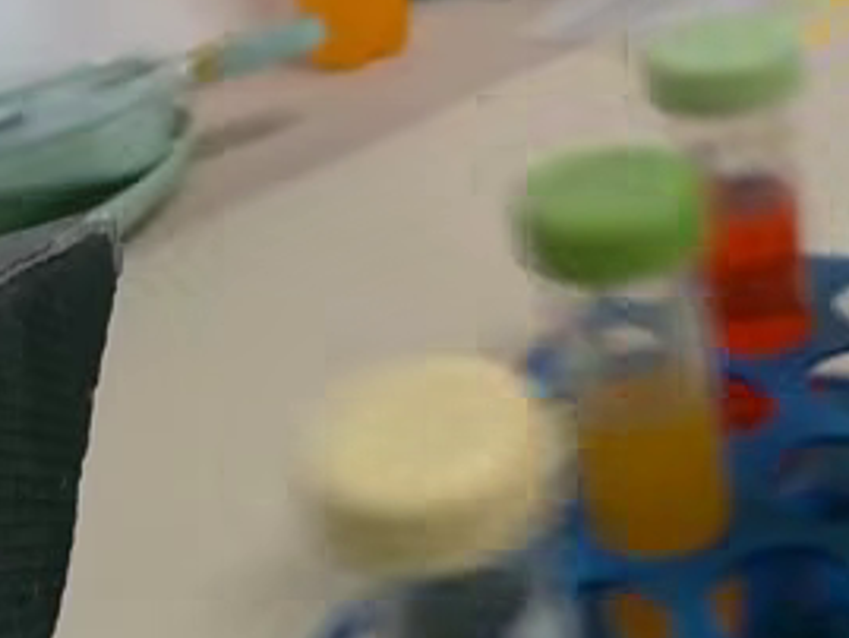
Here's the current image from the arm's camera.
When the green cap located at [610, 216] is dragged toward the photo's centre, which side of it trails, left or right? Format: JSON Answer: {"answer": "right"}
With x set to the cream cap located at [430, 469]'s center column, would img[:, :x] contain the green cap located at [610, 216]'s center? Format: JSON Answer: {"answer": "no"}
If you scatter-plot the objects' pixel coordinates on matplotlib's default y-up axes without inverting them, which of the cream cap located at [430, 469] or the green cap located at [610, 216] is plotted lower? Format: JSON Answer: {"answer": "the green cap"}
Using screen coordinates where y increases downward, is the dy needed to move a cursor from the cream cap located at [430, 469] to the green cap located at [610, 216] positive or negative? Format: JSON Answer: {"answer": "negative"}
